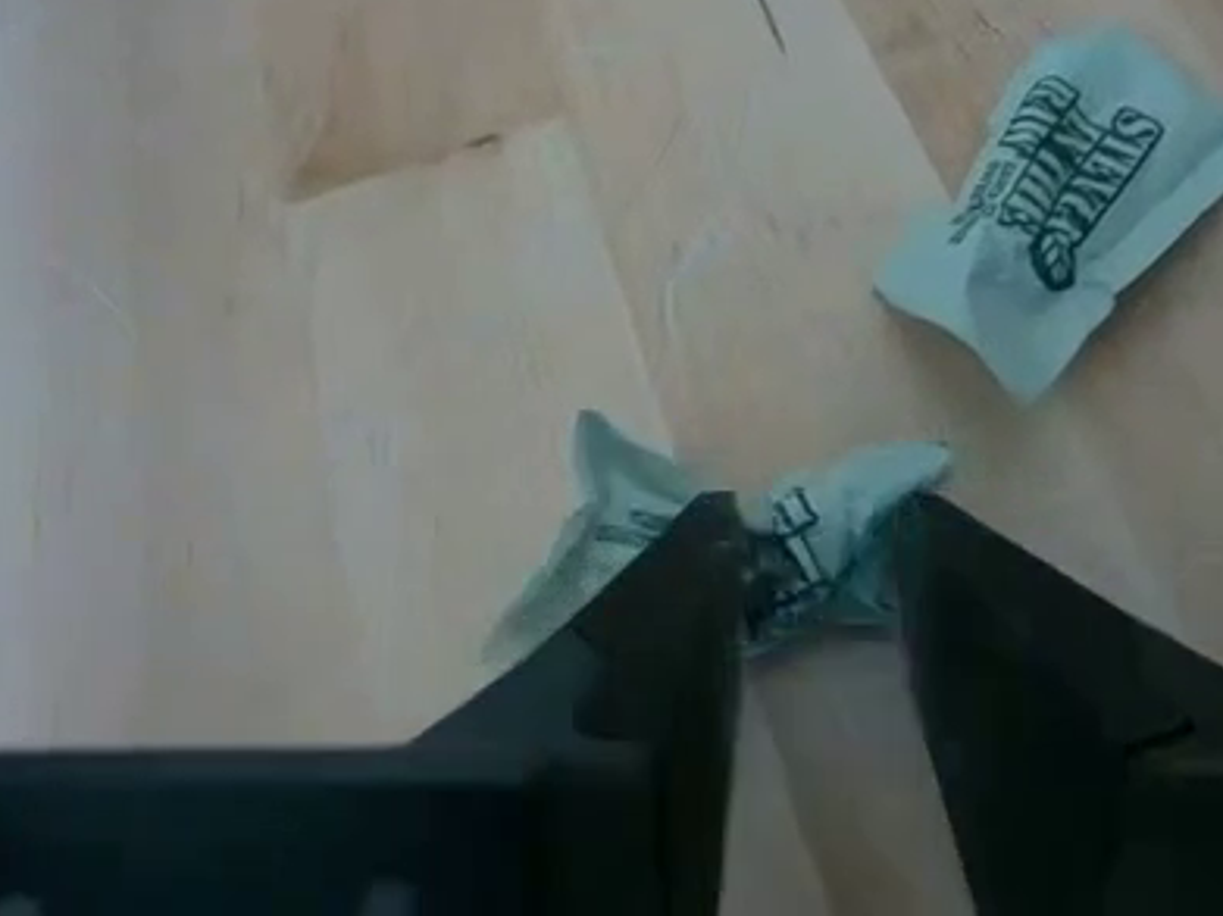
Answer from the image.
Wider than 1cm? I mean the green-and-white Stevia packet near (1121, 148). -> yep
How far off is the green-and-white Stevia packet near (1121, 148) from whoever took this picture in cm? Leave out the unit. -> 13.1
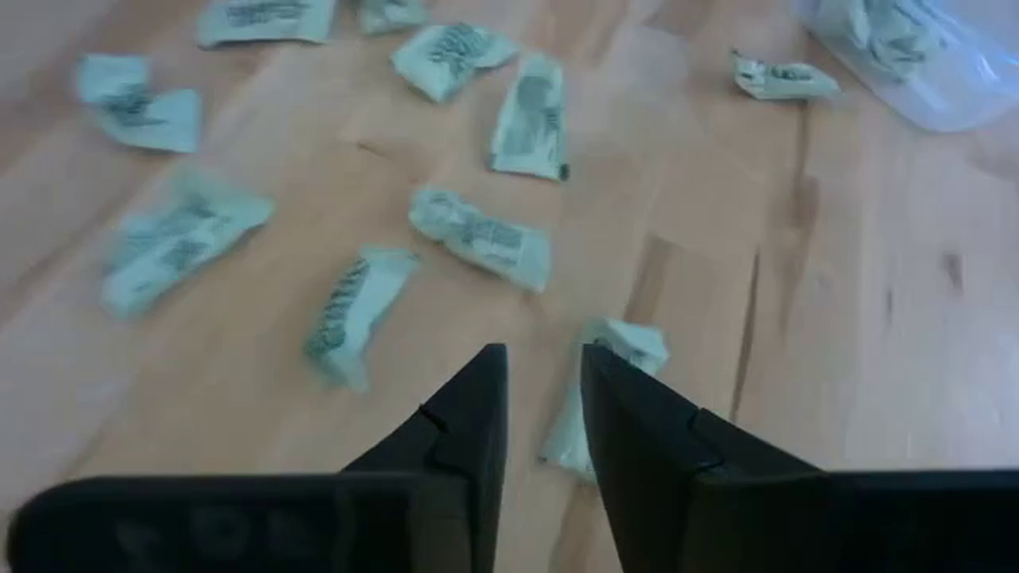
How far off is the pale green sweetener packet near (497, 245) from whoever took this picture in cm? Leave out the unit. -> 18.3
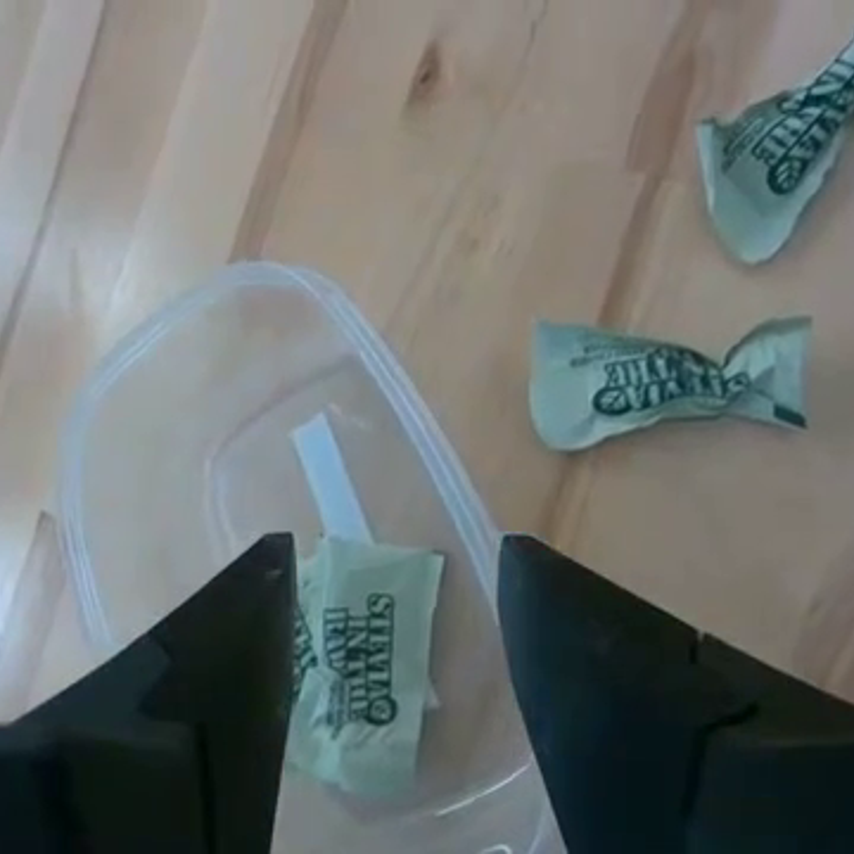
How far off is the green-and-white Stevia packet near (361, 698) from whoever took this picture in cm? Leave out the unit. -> 18.6
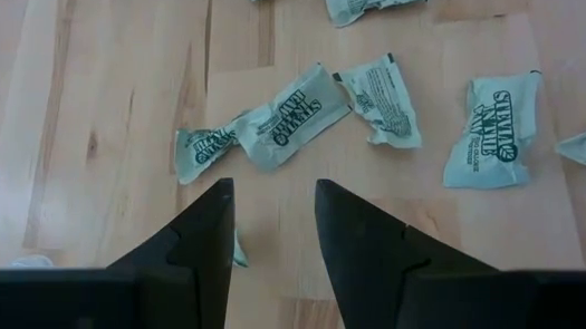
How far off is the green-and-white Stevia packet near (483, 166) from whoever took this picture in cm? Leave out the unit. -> 16.1
